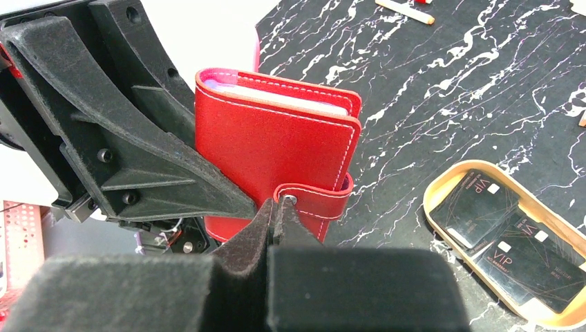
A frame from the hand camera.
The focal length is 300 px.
Input: What is the depth value of the spot at pixel x=235, y=97? Round it.
Output: The range from the camera to the spot at pixel x=235, y=97 is 5 in.
Input: I want to know how far the spot at pixel x=367, y=197 is from the camera. Round it.
Output: From the viewpoint of this photo, the spot at pixel x=367, y=197 is 17 in away.
Input: For the spot at pixel x=509, y=113 and the spot at pixel x=489, y=232, which is farther from the camera?
Output: Depth comparison of the spot at pixel x=509, y=113 and the spot at pixel x=489, y=232: the farther is the spot at pixel x=509, y=113.
Input: Say the depth of the spot at pixel x=136, y=313. Round it.
Output: Measured from the camera, the spot at pixel x=136, y=313 is 1 in away.
Input: Tell me if the spot at pixel x=432, y=214 is beyond 8 in from the camera. (Y/N)
Output: Y
Input: How much distance separates the camera from the spot at pixel x=495, y=43? Round it.
Output: The depth of the spot at pixel x=495, y=43 is 18 in.
